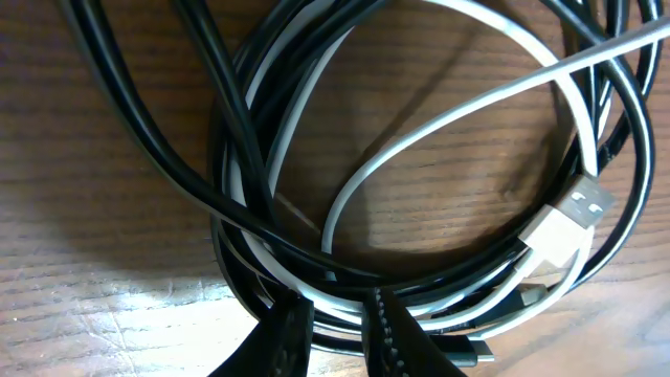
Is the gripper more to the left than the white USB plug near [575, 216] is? Yes
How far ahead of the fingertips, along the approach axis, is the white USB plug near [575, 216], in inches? The white USB plug near [575, 216]: 0.6 in.
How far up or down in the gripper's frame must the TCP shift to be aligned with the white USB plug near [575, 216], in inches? It's 0.9 in up.
